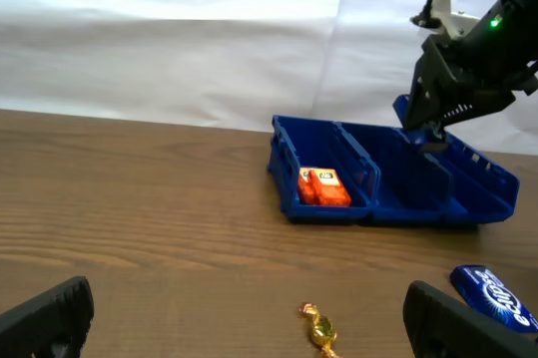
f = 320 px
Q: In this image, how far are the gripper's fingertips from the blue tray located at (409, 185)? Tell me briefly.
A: 41.9 cm from the fingertips.
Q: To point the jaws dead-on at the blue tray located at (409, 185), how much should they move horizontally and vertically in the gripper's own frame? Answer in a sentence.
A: It's 21.0 cm right and 13.1 cm down in the gripper's frame.
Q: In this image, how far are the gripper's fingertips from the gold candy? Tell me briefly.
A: 20.4 cm from the fingertips.
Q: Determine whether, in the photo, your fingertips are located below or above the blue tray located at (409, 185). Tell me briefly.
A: In the photo, the fingertips are below the blue tray located at (409, 185).
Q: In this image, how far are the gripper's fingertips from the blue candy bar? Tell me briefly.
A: 32.3 cm from the fingertips.
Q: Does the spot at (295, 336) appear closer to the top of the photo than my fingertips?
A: No.
